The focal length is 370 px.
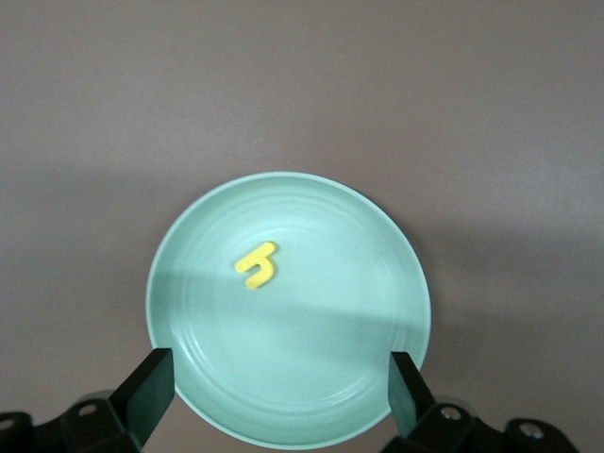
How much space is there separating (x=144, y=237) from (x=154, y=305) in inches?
2.23

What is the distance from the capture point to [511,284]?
26.3cm

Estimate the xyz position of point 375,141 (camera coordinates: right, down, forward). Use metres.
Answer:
(0.050, -0.064, 0.263)

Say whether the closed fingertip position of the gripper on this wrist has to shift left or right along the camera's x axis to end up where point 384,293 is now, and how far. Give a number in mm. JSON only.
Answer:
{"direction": "right", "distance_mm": 68}

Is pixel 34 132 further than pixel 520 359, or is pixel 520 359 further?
pixel 34 132

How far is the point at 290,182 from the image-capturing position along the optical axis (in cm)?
25.1

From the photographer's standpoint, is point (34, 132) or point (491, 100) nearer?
point (491, 100)

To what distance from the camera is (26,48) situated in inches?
11.08

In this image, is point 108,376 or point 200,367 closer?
point 200,367

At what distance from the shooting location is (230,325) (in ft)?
0.927

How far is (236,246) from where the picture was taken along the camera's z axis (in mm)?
276

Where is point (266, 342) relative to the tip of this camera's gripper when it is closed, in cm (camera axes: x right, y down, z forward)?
(-1.9, 2.3, 11.7)

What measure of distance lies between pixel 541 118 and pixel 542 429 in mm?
226

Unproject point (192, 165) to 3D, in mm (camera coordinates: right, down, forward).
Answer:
(-85, -49, 278)

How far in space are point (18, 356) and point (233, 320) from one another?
196mm

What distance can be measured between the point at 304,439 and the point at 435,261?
161 millimetres

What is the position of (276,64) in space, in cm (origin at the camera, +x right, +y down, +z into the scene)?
(-2.0, -12.0, 26.4)

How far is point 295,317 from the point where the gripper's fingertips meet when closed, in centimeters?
11.2

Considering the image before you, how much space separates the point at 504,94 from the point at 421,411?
0.227 m

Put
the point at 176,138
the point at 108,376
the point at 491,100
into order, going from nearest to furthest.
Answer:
the point at 491,100 < the point at 176,138 < the point at 108,376

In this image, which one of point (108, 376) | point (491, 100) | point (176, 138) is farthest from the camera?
point (108, 376)

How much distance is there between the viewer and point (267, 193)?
26.2cm

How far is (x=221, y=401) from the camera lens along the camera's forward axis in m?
0.279

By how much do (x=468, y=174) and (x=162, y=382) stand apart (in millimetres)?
230

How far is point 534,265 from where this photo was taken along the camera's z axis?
26.0 centimetres

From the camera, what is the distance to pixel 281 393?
0.282 m

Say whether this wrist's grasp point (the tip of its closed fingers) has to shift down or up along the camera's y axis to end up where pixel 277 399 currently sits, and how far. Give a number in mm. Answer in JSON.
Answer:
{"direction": "down", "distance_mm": 69}
